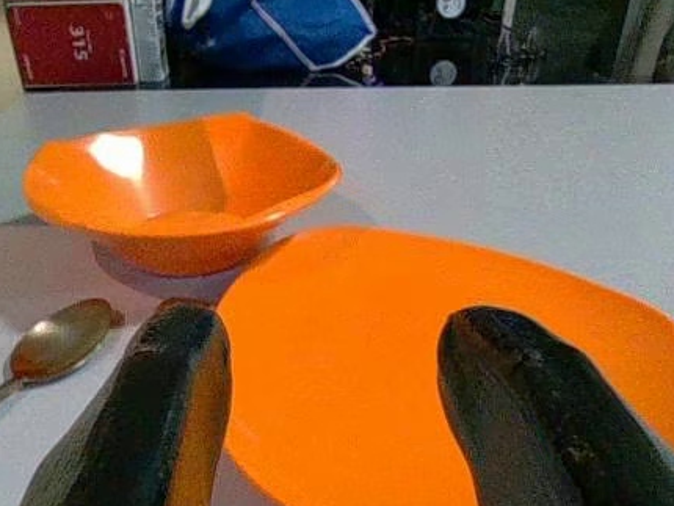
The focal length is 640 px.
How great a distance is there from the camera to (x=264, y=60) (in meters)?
0.860

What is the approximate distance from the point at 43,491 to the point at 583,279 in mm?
320

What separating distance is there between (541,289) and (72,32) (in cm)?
69.2

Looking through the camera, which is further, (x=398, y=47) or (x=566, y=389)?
(x=398, y=47)

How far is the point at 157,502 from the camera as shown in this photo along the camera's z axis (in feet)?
0.191

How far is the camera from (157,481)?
5.9 centimetres

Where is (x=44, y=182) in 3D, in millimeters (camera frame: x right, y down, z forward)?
(-176, -43, 372)

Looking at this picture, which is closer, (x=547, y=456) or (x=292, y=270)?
(x=547, y=456)

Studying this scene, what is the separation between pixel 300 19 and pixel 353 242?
0.563 m

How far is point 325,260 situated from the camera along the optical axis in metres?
0.359

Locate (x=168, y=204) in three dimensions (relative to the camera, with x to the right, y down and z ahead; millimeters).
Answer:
(-115, -33, 429)

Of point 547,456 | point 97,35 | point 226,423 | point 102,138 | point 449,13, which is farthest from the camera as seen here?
point 449,13

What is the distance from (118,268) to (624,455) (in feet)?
1.140

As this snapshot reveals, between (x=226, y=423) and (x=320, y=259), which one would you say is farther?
(x=320, y=259)

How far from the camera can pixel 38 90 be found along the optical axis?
31.87 inches

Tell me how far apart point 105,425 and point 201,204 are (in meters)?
0.378

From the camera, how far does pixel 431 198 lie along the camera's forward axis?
462mm

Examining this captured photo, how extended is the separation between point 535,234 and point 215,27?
57.9 centimetres

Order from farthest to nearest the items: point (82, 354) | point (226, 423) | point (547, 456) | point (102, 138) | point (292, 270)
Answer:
1. point (102, 138)
2. point (292, 270)
3. point (82, 354)
4. point (226, 423)
5. point (547, 456)

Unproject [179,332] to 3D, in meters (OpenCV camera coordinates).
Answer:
(-0.021, 0.011, 0.083)

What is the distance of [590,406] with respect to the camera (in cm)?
7.1

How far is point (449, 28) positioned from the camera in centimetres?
103.6

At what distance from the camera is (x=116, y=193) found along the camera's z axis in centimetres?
41.2
